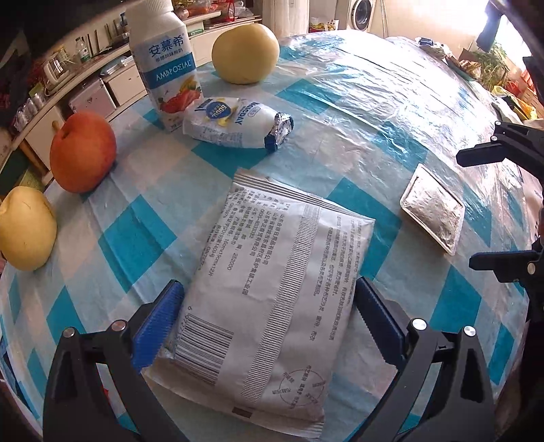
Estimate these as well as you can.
<question>Depth reading at the white packet at (x=272, y=272)? In millimeters, please. Reply in plain English.</question>
<answer>About 101 millimetres.</answer>
<question>What distance separates the spot at (x=120, y=287) from the camera? In millimeters, please. Reply in plain English.</question>
<answer>Somewhere near 111 millimetres.</answer>
<question>How far off is the spot at (x=248, y=116) from whoever took this picture? In millimeters, please. Reply in plain English.</question>
<answer>Approximately 146 millimetres.</answer>
